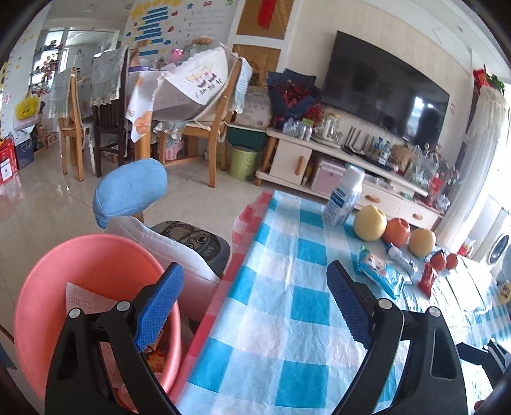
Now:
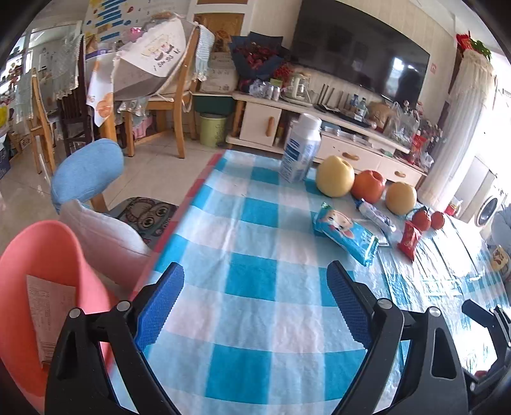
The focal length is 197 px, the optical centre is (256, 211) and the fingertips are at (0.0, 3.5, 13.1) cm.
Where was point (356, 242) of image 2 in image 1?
[388, 280]
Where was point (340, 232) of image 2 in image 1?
[377, 272]
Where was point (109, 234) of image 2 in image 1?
[176, 259]
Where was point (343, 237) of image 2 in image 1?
[379, 275]
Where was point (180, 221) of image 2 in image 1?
[247, 254]
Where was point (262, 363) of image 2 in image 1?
[321, 374]
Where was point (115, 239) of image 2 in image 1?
[183, 264]
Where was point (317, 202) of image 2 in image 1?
[355, 245]
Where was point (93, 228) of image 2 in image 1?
[156, 249]
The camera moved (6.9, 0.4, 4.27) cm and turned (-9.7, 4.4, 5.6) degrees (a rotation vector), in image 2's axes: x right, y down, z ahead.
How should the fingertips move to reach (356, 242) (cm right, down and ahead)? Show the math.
Same point in image 1: (388, 280)
Lens distortion: too large to triangulate
Depth ≈ 25.1 cm
Right of the camera ≈ 14.1 cm
Down from the camera ≈ 4.3 cm
Offset = (right, down, depth) - fingertips = (14.1, 4.3, 25.1) - (0.0, 3.5, 13.1) = (14.1, 0.8, 12.0) cm
Between the fingers? no
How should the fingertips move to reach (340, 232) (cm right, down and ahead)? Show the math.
Same point in image 1: (377, 272)
Lens distortion: too large to triangulate
Depth ≈ 25.5 cm
Right of the camera ≈ 11.5 cm
Down from the camera ≈ 3.0 cm
Offset = (right, down, depth) - fingertips = (11.5, 3.0, 25.5) - (0.0, 3.5, 13.1) = (11.5, -0.5, 12.4) cm
Between the fingers? no
